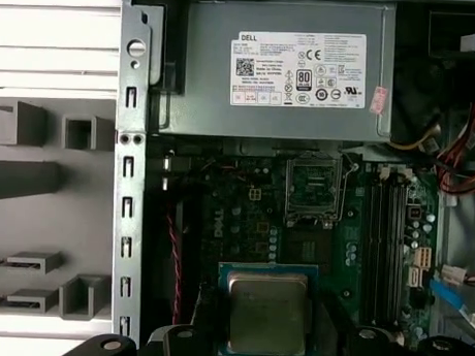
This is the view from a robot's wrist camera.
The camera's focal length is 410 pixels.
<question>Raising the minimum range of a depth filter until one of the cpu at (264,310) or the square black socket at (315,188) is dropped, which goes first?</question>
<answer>the cpu</answer>
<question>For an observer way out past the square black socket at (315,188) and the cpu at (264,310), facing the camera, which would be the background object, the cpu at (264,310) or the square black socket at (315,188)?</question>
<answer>the cpu</answer>
